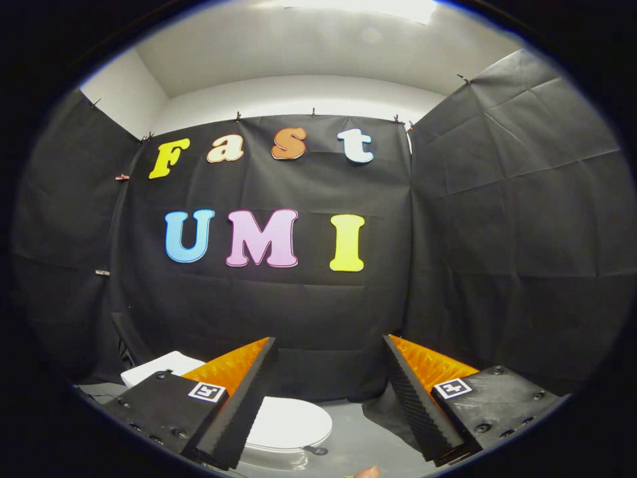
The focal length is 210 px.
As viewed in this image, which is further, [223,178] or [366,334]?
[223,178]

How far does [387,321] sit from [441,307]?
1.063 feet

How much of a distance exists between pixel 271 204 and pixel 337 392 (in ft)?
4.167

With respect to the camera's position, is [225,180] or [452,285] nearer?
[452,285]

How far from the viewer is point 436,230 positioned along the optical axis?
2.780ft

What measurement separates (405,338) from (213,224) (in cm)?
121.8

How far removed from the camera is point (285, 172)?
1106 mm

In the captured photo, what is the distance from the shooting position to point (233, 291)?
0.993 m

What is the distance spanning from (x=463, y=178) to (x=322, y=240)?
2.389 feet

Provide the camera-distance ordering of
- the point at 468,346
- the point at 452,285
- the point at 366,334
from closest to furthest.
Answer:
the point at 468,346, the point at 452,285, the point at 366,334

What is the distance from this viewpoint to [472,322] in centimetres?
55.3

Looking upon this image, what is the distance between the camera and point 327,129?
115.3 centimetres

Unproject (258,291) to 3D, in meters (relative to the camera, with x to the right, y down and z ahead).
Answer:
(-0.297, 0.291, 0.994)

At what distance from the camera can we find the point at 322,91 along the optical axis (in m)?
1.242

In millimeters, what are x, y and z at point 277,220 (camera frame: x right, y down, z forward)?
(-205, -105, 1058)

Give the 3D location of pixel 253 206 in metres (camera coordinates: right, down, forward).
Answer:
(-0.339, -0.196, 1.072)

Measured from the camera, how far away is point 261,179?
1094 mm

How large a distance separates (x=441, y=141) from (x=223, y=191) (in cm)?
117.8

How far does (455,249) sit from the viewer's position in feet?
2.357

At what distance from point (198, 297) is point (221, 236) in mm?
410

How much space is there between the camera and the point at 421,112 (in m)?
1.210

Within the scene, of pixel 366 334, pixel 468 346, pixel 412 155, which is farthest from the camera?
pixel 412 155

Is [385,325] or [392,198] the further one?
[392,198]
